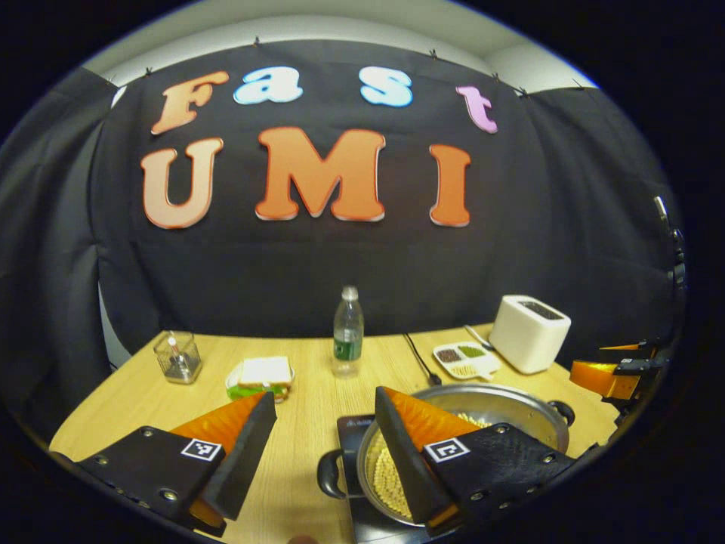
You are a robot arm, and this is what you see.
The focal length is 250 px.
distance camera pixel [132, 231]
It's roughly 0.534 m from the lens.
What's the distance from my viewpoint to pixel [377, 233]?
About 0.657 m from the camera.
Camera distance of pixel [450, 271]?
The camera is 0.717 m from pixel [450, 271].
Which is the more faraway one, pixel [439, 284] or pixel [235, 234]?
Pixel [439, 284] is further.
How far apart are pixel [176, 171] and pixel [315, 224] in real space, point to point?
Roughly 0.488 m.
Pixel [315, 224] — depth?
It's roughly 0.629 m from the lens.
How far apart are pixel [450, 271] and pixel [235, 234] in real space, point to point?
Best guess: 0.651 m.
Distance of pixel [176, 171] from the lens?
Maybe 0.507 m.
